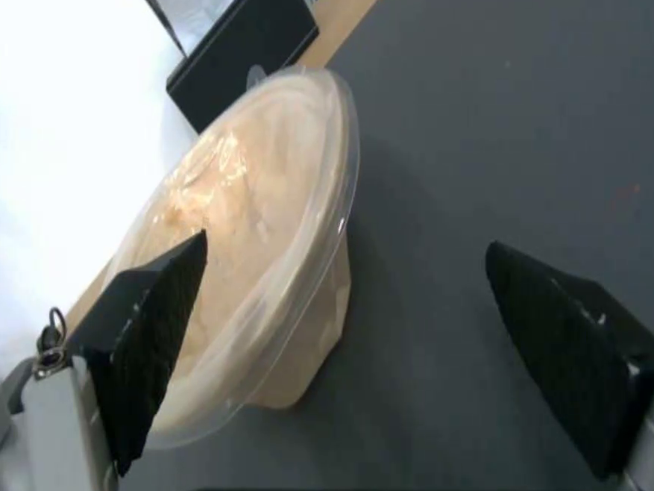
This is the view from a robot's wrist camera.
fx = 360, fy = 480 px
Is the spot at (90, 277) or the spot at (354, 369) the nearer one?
the spot at (354, 369)
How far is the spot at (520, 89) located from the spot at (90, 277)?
69.0 cm
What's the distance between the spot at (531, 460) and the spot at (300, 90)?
17.4 cm
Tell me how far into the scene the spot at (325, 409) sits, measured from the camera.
18.0 cm
